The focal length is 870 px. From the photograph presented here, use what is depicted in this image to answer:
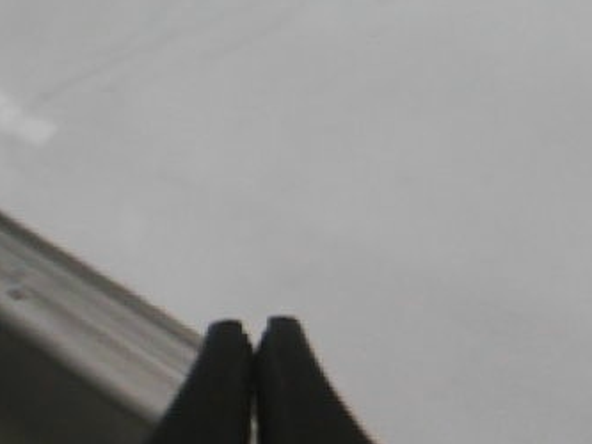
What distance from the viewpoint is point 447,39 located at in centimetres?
18.3

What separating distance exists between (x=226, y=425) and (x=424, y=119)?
0.111m

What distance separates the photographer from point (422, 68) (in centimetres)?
18.5

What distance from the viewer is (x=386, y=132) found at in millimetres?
187

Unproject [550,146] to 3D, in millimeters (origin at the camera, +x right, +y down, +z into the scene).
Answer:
(51, -15, 177)

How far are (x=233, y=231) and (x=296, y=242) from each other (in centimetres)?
1.5

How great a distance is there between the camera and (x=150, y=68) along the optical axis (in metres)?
0.203

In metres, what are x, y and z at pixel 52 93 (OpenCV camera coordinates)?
(-0.060, -0.032, 0.210)

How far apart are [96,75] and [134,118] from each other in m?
0.015

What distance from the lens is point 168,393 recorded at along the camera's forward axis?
196 millimetres

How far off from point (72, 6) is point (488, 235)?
0.114 meters

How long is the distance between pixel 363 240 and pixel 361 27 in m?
0.047

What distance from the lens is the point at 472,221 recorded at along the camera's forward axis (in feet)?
0.597

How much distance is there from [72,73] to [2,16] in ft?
0.084

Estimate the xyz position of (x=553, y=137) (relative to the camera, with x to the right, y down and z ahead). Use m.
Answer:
(0.052, -0.017, 0.177)

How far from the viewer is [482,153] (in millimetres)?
181

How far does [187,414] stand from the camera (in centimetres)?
8.9

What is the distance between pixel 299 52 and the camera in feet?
0.632
